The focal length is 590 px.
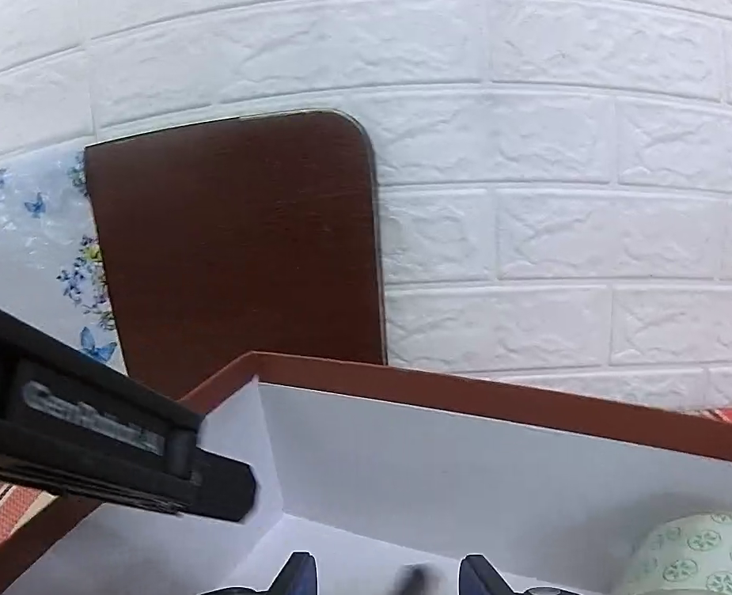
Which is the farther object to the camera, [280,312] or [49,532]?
[280,312]

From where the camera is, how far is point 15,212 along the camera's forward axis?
0.392 meters

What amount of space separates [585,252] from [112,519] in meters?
0.355

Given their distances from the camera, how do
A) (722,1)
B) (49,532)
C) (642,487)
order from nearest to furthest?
(49,532), (642,487), (722,1)

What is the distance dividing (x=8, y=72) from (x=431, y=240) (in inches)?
14.32

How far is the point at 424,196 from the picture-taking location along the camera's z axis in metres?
0.407

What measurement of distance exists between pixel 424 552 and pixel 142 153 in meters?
0.317

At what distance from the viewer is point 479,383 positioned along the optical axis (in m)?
0.232

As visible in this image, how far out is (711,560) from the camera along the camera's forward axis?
0.147 metres

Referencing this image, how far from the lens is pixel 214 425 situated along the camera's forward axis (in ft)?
0.838

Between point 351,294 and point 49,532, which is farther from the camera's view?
point 351,294

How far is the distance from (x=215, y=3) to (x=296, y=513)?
0.347m

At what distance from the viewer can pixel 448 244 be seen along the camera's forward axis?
416mm

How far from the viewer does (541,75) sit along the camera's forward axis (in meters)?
0.382

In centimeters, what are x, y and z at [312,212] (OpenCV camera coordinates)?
(-3.5, -5.8, 39.1)

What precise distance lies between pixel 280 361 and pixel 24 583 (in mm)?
152

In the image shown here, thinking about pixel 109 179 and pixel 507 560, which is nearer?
pixel 507 560

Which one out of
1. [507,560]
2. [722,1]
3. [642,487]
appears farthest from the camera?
[722,1]

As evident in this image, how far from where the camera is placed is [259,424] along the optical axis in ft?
0.934

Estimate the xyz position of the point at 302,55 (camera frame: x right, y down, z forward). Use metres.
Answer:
(-0.044, -0.170, 0.384)

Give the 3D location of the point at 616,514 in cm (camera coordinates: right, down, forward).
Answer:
(10.5, 8.7, 21.6)

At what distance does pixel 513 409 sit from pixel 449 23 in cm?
28.0

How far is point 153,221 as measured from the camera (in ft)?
1.293
